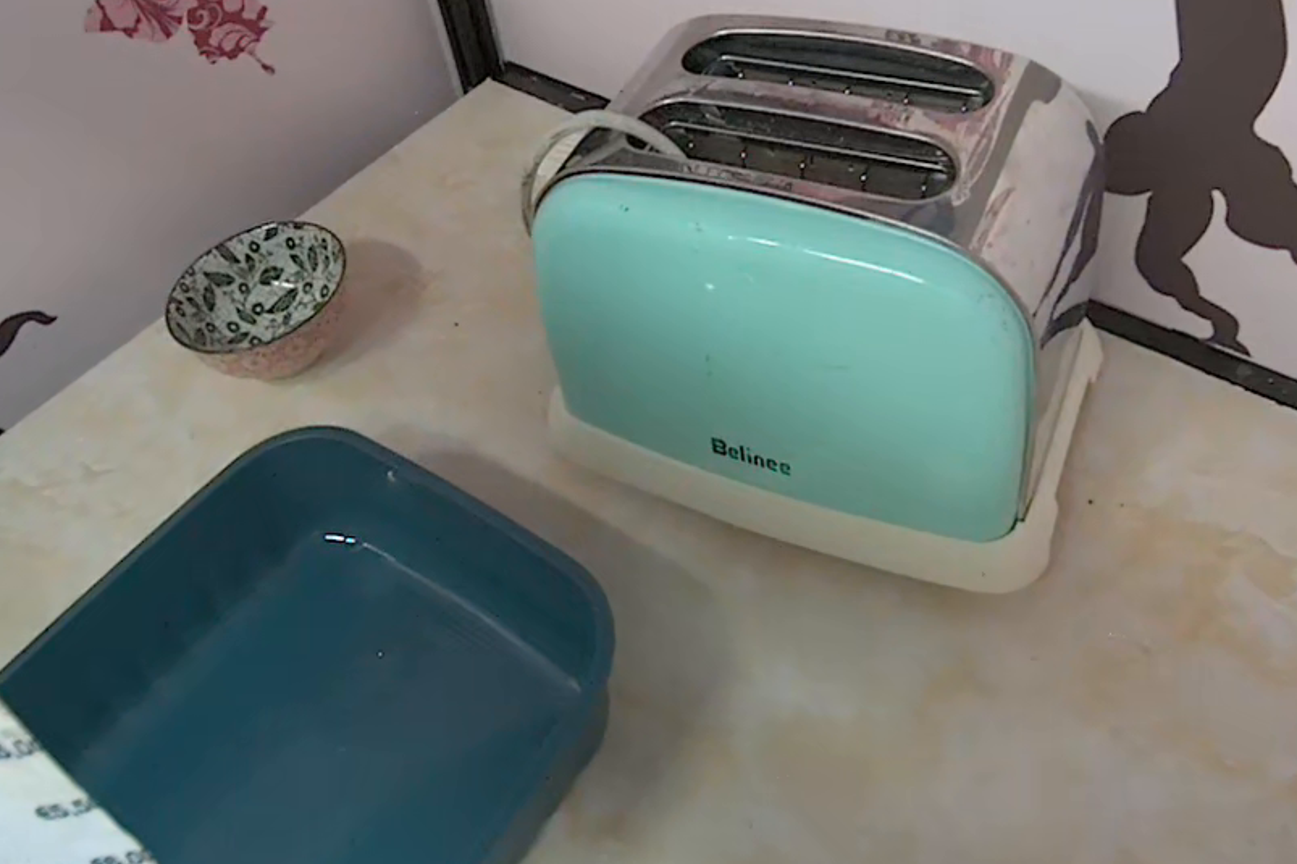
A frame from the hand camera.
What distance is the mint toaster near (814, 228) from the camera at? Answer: 44.9 centimetres
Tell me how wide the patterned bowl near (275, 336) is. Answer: 10.2 centimetres
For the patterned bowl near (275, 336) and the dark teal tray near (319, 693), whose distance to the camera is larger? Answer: the patterned bowl
